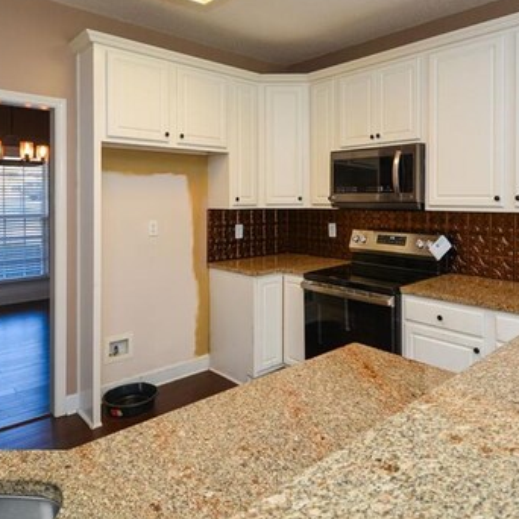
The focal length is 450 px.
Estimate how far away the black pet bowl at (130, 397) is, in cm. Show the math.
Edge pixels: (102, 404), (157, 395)
Real size ≈ 37.5 cm
Size in the image = sqrt((157 - 102)^2 + (404 - 395)^2) = 56 px
Depth = focal length * real size / size in the image = 450 * 37.5 / 56 = 301.3 cm
